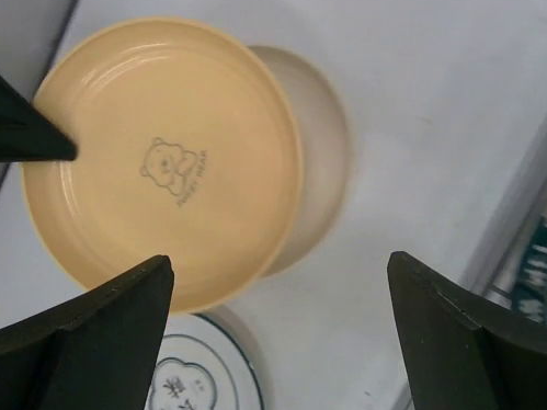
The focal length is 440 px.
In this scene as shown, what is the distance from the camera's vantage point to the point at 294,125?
10.37 inches

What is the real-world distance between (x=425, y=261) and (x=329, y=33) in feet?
0.648

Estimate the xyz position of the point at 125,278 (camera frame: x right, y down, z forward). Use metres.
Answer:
(-0.040, 0.020, 0.120)

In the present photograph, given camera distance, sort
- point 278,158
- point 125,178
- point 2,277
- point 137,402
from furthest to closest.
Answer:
1. point 2,277
2. point 125,178
3. point 278,158
4. point 137,402

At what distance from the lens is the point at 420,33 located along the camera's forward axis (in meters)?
0.322

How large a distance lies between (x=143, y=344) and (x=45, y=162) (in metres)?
0.238

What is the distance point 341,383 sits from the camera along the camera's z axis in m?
0.337

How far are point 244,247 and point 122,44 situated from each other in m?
0.158

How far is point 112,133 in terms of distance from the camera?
31.4cm

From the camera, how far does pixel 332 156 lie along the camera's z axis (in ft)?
1.125

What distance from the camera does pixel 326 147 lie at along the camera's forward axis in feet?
1.134

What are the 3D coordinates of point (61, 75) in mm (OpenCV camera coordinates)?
(-143, -88, 299)

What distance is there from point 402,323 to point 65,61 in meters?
0.278

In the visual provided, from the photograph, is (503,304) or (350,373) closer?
(503,304)

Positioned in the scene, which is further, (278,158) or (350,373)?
(350,373)

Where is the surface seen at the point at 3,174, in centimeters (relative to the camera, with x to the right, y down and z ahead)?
(-34.0, -3.8, 56.0)

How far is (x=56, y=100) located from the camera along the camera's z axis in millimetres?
306

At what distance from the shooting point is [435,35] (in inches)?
12.49

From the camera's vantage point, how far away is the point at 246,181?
287 mm

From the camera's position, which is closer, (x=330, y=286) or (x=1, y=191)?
(x=330, y=286)

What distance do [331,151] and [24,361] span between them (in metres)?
0.294

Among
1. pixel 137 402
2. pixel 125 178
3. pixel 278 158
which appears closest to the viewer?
pixel 137 402

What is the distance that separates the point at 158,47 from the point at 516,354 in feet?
0.941
